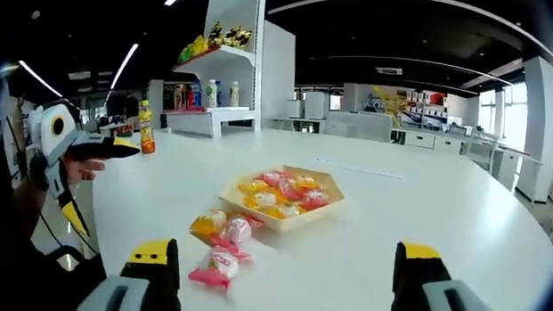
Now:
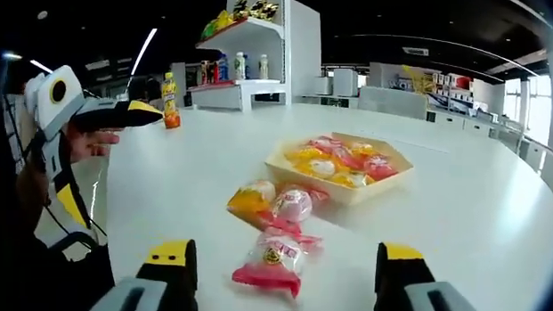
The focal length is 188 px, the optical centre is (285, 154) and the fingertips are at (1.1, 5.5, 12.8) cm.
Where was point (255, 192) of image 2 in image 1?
[208, 220]
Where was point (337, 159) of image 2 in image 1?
[280, 191]
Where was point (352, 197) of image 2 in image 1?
[280, 226]
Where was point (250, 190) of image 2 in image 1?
[205, 218]
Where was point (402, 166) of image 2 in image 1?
[335, 197]
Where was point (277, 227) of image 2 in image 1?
[222, 246]
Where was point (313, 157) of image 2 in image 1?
[258, 190]
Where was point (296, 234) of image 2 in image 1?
[234, 251]
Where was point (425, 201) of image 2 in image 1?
[356, 228]
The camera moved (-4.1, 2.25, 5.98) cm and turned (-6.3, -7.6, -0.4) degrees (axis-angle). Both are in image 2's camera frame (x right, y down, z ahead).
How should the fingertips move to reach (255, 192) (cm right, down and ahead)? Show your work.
Match in image 1: (208, 220)
Lens distortion: too large to triangulate
Estimated depth ≈ 18.4 cm
Right of the camera ≈ -3.0 cm
Down from the camera ≈ 3.9 cm
From the fingertips = (right, down, depth) - fingertips = (-3.0, 3.9, 18.4) - (1.1, 5.5, 12.8) = (-4.1, -1.6, 5.6) cm
Would the fingertips close on that exact spot? no
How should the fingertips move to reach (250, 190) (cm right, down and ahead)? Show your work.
Match in image 1: (205, 218)
Lens distortion: too large to triangulate
Estimated depth ≈ 18.9 cm
Right of the camera = (x - centre x) × depth / focal length = (250 - 285) × 18.9 / 188 = -3.5 cm
Down from the camera = (y - centre y) × depth / focal length = (190 - 154) × 18.9 / 188 = 3.6 cm
From the fingertips = (right, down, depth) - fingertips = (-3.5, 3.6, 18.9) - (1.1, 5.5, 12.8) = (-4.6, -1.9, 6.1) cm
Would the fingertips close on that exact spot? no
